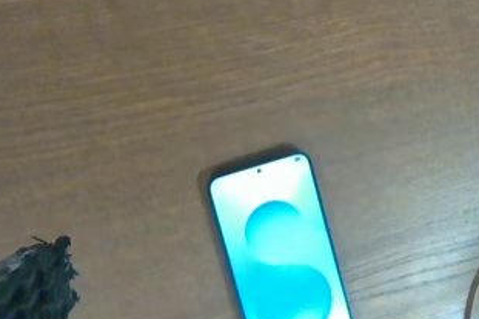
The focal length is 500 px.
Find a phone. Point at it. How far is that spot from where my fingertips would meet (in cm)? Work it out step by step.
Where the fingertips would meet: pixel (305, 276), depth ≈ 9.5 cm
Phone: pixel (276, 242), depth ≈ 35.1 cm
Forward = object depth - fingertip depth = 35.1 - 9.5 = 25.6 cm
Right of the fingertips ≈ -2.3 cm
Down from the fingertips ≈ 6.7 cm
Straight-line distance = √(forward² + right² + down²) = √(25.6² + (-2.3)² + 6.7²) = 26.6 cm
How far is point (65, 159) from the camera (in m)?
0.327
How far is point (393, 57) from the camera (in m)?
0.388
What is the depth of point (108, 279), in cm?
33.1
